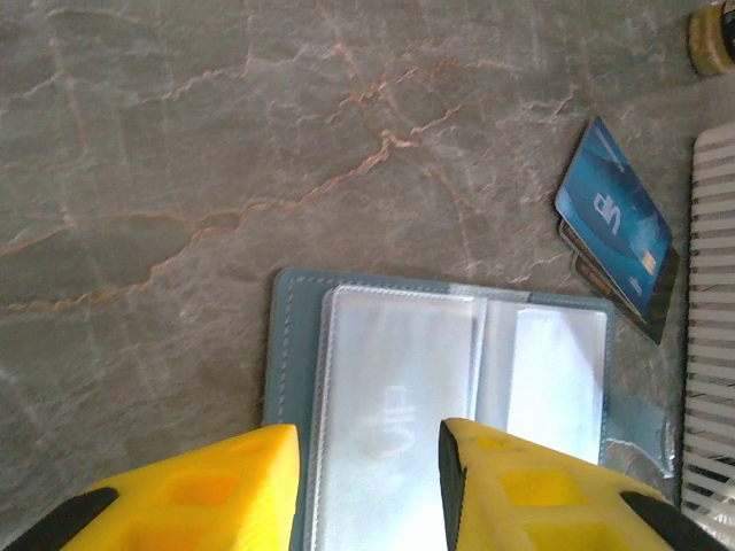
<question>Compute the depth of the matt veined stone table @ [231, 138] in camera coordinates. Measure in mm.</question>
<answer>115 millimetres</answer>
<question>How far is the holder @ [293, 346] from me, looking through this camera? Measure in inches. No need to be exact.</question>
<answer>5 inches</answer>
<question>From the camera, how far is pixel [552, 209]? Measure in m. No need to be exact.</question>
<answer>0.19 metres</answer>
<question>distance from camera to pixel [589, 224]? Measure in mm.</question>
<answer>197 millimetres</answer>
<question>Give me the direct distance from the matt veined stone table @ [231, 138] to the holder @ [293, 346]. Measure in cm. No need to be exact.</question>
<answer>6 centimetres</answer>
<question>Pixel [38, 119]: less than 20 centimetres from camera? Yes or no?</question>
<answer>yes</answer>
